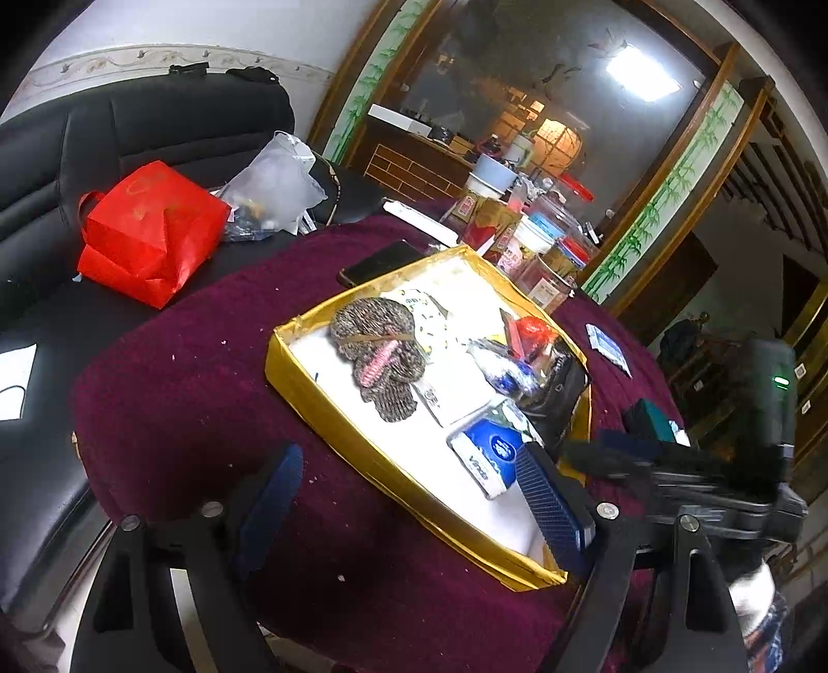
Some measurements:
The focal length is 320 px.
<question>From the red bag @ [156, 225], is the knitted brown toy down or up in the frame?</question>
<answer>Down.</answer>
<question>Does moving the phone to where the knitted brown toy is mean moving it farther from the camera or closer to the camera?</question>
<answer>Closer.</answer>
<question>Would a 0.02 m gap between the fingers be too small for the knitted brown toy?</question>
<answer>Yes.</answer>
